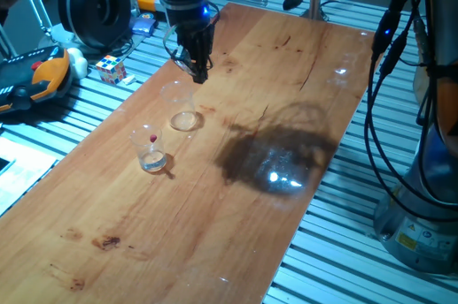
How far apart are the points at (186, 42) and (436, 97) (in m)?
0.439
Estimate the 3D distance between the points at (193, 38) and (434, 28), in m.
0.425
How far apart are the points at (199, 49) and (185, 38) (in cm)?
4.5
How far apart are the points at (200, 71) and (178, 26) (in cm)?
11.5
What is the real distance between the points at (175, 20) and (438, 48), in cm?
43.7
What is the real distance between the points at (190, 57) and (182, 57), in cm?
4.8
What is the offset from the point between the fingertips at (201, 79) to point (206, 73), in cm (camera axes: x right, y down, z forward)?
1.2, -0.9, -0.8
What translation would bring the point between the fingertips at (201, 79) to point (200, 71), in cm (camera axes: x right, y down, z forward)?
0.2, -0.9, -3.4
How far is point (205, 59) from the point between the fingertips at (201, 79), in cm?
4.8
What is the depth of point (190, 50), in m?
0.760
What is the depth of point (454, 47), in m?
0.473
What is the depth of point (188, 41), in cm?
74.1
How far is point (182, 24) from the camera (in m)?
0.714
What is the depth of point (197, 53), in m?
0.773
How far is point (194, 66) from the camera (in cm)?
78.3
